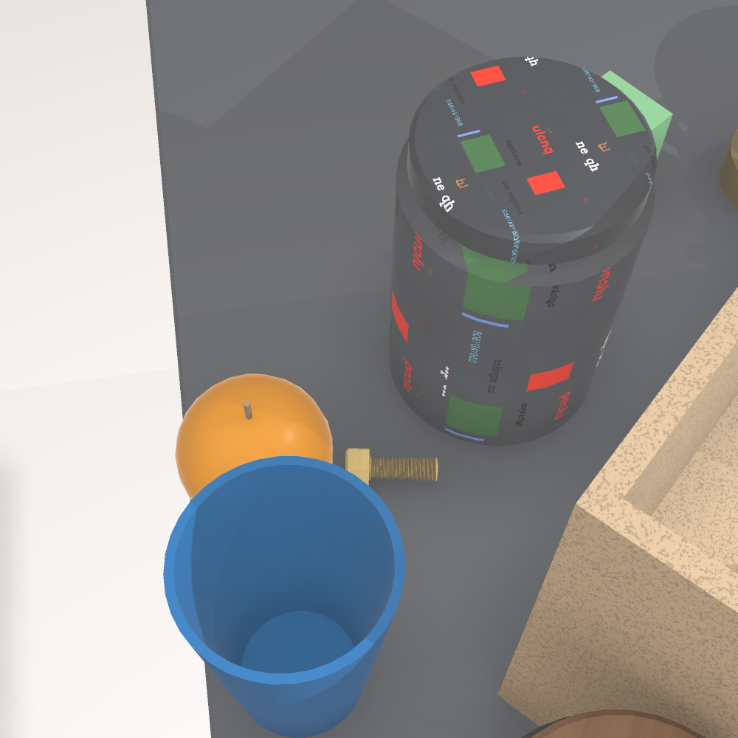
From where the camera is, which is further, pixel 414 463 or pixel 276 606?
pixel 414 463

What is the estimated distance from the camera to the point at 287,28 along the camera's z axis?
594mm

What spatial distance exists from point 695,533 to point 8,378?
36.99 inches

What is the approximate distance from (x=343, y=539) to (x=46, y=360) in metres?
0.935

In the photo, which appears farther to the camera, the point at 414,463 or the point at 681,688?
the point at 414,463

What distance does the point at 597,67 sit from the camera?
581mm

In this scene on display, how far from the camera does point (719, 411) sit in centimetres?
43.3

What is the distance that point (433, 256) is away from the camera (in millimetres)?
372

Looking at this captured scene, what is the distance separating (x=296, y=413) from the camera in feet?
1.358

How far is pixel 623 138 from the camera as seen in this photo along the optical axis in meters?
0.370

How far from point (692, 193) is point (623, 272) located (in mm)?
180

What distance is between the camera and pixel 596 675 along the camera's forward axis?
0.336 metres

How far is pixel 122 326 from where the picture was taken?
1258 mm

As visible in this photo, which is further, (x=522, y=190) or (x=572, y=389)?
(x=572, y=389)

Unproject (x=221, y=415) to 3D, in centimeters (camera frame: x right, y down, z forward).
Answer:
(-5.4, 1.7, 41.0)

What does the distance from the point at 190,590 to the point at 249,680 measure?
4.4cm

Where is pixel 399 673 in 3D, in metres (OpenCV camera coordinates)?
(0.011, 0.113, 0.416)
